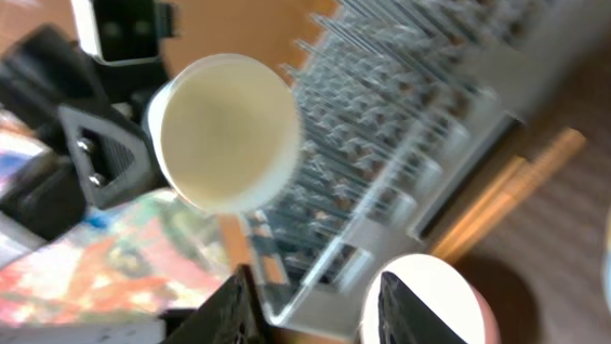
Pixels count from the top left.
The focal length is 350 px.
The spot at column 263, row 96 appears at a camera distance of 0.168 meters.
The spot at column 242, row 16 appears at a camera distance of 0.793 meters.
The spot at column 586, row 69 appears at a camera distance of 0.300 meters.
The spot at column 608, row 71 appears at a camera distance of 0.286 meters.
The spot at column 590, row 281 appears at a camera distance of 0.246 meters.
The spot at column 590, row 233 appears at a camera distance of 0.257 meters.
